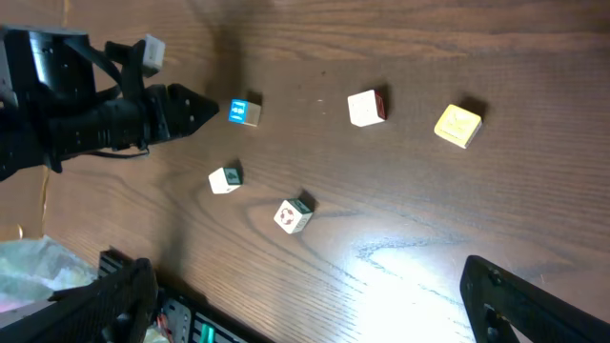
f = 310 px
### Please estimate how far the yellow block at (458, 124) lies ahead of the gripper tips along its pointing axis. Use mm. No need to be exact. Digits only.
201

### Forward gap along the gripper's axis between gripper tips and the white block at (293, 214) (mm)? No need to be exact. Digits only.
244

### Tell me whether the white block at (293, 214) is left or right of the end effector.
left

### how far left-right is the yellow block at (458, 124) relative to the hand
Use mm. No need to be exact.
141 to the right

